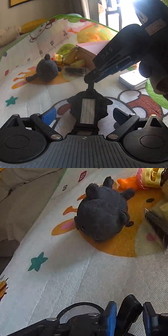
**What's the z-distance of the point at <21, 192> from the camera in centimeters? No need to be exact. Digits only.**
147

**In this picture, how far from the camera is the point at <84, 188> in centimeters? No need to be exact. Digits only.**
48

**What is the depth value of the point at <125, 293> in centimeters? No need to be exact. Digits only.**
20

